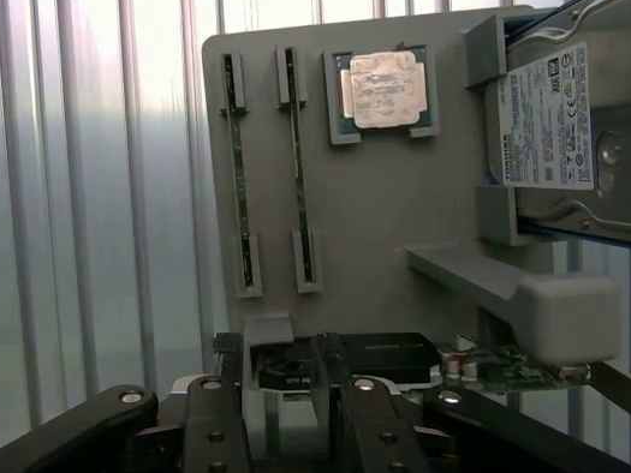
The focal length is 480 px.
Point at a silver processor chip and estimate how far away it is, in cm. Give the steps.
Position in the image: (385, 90)
Edges: (343, 93), (424, 86)
Span in pixels = sqrt((424 - 343)^2 + (93 - 86)^2) = 81 px
Real span ≈ 4.8 cm
Depth = focal length * real span / span in pixels = 480 * 4.8 / 81 = 28.4 cm
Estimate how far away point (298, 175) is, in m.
0.284
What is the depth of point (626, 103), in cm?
17.4
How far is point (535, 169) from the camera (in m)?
0.236
